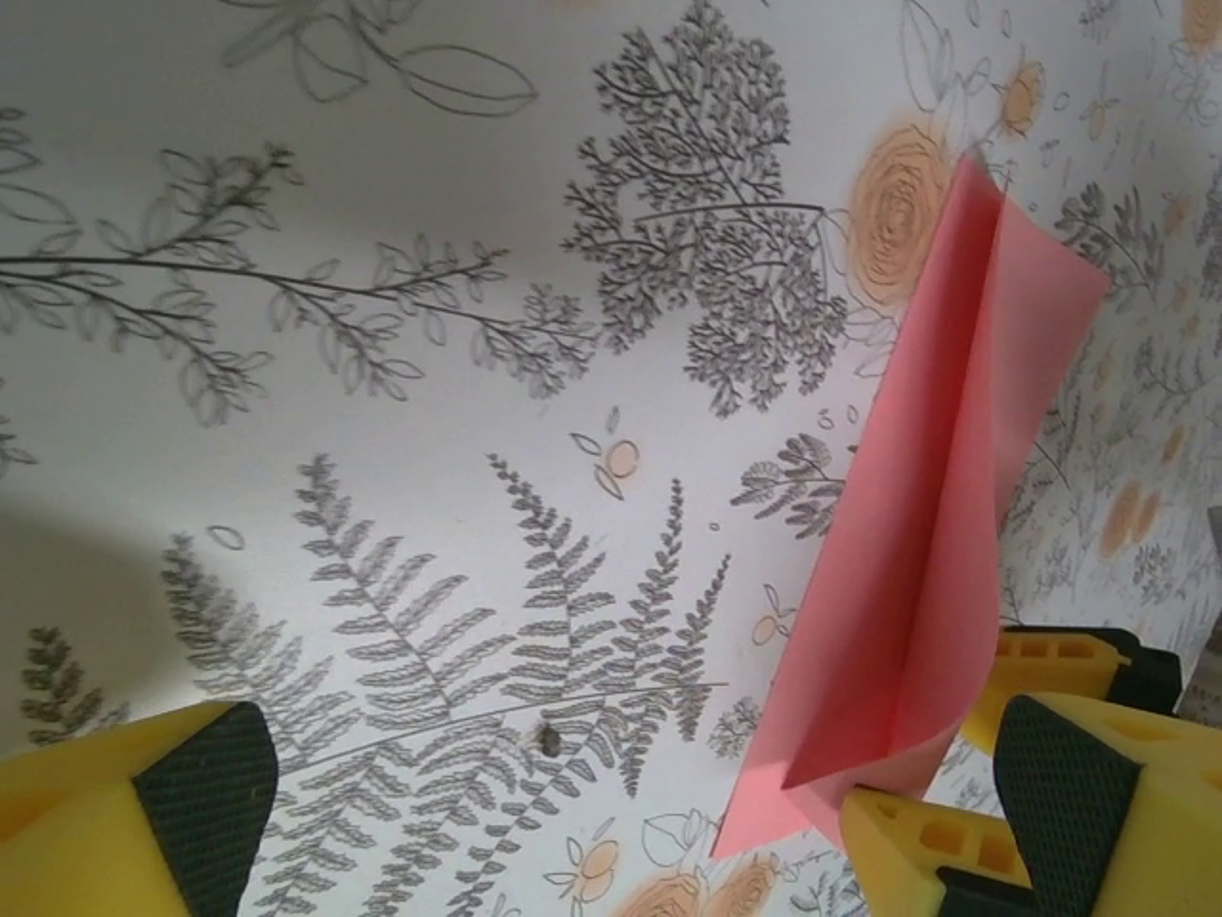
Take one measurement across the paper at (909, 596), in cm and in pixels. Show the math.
True size: about 18.7 cm
Edge pixels: (825, 833), (1040, 230)
Apparent size = sqrt((1040 - 825)^2 + (833 - 230)^2) = 640 px
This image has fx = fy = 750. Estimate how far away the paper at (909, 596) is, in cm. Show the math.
Depth = focal length * true size / apparent size = 750 * 18.7 / 640 = 21.9 cm
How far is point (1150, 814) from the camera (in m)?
0.068
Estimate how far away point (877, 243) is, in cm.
17.0
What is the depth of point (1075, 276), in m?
0.239
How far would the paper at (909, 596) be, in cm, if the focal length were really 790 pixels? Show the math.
Depth = focal length * true size / apparent size = 790 * 18.7 / 640 = 23.1 cm
